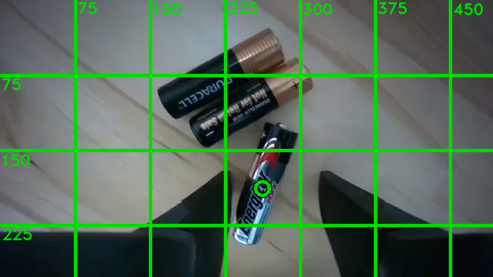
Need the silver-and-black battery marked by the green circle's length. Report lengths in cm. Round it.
5 centimetres

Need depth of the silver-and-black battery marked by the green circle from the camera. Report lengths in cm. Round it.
10 centimetres

